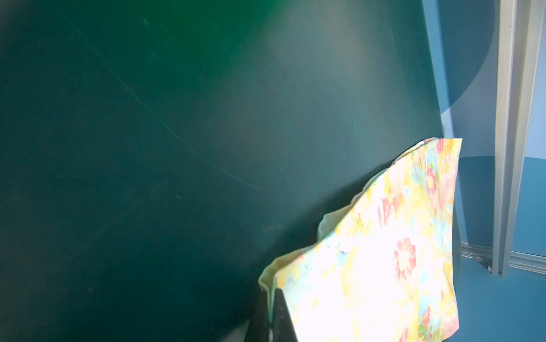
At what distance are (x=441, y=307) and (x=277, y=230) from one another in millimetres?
369

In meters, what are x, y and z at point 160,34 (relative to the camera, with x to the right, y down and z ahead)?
(-0.037, -0.045, 0.064)

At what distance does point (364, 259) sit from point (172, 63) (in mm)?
176

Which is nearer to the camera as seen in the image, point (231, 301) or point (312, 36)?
point (231, 301)

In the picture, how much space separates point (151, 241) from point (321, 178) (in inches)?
3.80

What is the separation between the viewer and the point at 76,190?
5.3cm

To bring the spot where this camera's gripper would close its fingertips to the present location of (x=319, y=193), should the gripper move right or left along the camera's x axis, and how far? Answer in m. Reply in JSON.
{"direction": "right", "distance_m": 0.031}

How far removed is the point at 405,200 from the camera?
20.4 cm

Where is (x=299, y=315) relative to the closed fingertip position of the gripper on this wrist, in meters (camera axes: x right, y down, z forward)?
(0.016, 0.021, 0.010)

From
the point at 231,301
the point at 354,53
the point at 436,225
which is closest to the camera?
the point at 231,301

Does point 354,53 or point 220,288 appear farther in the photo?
point 354,53

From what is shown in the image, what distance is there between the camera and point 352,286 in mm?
146

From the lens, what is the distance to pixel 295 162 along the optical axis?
10.7cm

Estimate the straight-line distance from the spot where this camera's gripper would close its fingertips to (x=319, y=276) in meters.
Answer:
0.037

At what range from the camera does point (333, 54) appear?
126 mm

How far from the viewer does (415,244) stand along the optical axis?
230mm

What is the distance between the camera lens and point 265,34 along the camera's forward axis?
0.091 metres

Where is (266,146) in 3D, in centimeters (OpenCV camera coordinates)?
(-0.2, -1.4, 9.4)

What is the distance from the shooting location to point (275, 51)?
0.313 feet

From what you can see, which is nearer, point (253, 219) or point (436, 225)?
point (253, 219)

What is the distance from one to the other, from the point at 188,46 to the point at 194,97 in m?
0.017

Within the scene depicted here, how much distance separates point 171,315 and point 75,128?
6.5 centimetres

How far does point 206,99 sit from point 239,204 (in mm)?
43

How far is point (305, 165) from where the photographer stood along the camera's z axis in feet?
0.370

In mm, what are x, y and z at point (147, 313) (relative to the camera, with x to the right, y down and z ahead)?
(-42, 43, 65)

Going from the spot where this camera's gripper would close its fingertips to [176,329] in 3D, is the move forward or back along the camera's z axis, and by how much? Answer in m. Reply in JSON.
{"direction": "back", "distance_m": 0.025}

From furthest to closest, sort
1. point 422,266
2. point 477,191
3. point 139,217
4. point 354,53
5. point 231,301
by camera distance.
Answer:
point 477,191, point 422,266, point 354,53, point 231,301, point 139,217
